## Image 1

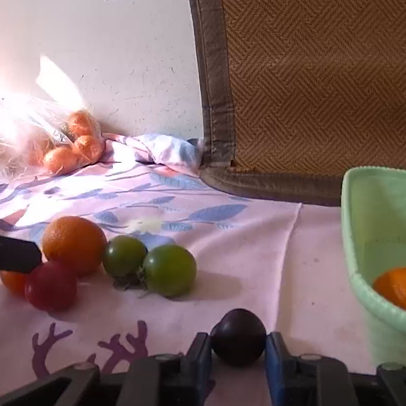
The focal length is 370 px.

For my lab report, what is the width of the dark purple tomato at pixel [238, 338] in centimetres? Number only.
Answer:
2.2
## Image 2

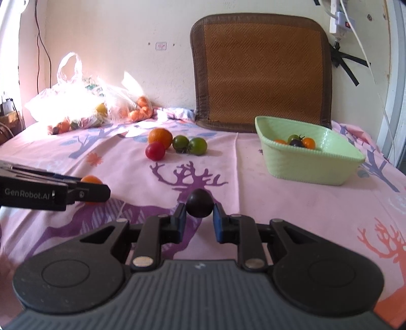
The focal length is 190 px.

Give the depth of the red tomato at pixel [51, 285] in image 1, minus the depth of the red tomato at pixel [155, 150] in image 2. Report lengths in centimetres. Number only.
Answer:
-9.4
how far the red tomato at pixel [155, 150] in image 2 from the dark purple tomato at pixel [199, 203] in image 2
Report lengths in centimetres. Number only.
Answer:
16.2
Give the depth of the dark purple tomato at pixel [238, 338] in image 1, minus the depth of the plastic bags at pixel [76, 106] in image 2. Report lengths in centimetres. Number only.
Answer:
-30.4
